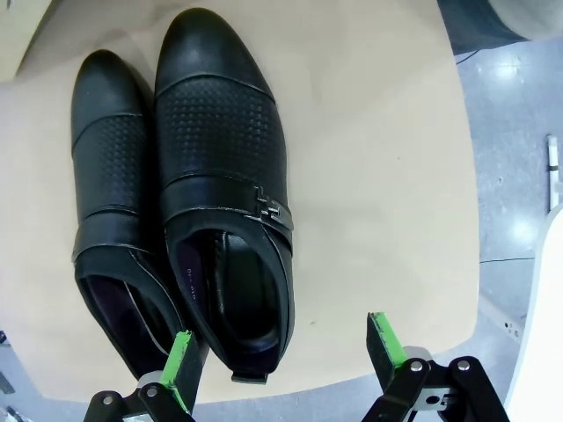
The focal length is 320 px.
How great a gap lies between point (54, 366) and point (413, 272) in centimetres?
44.0

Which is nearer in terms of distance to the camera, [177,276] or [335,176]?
[177,276]

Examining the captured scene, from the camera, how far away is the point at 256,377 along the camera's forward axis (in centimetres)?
18.6

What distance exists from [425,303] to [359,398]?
1.402 meters

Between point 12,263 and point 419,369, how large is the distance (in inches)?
15.78

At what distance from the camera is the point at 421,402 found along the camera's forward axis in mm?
84

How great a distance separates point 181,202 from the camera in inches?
6.68

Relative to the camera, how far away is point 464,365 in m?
0.086

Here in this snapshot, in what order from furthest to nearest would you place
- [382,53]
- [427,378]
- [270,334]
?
[382,53]
[270,334]
[427,378]

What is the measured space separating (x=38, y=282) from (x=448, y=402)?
14.99 inches

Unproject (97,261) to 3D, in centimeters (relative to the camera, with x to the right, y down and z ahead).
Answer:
(-10.9, 2.6, 16.7)

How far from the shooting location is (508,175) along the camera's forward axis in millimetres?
1159

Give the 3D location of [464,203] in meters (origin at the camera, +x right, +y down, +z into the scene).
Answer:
(0.174, -0.014, 0.268)

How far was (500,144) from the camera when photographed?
3.694ft

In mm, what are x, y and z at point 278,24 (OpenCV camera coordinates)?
(-2, -159, 229)

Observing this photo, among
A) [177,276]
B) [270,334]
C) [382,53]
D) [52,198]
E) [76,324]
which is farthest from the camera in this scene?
[76,324]

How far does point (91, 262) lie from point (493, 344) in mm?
1847

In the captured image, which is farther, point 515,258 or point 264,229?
point 515,258

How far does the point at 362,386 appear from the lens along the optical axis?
1379 millimetres

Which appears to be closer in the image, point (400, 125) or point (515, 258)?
point (400, 125)

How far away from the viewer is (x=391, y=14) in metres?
0.227

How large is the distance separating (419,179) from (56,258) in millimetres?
362

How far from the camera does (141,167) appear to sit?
0.655 ft
